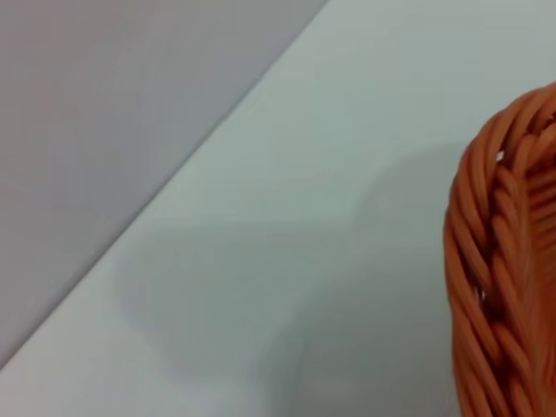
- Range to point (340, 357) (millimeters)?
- Approximately 263 mm
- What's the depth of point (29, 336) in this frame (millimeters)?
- Approximately 292 mm
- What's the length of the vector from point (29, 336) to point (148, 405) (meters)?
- Approximately 0.053 m
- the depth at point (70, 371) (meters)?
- Approximately 0.281 m
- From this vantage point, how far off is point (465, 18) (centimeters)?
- Approximately 29.7 cm
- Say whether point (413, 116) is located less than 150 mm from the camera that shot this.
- No
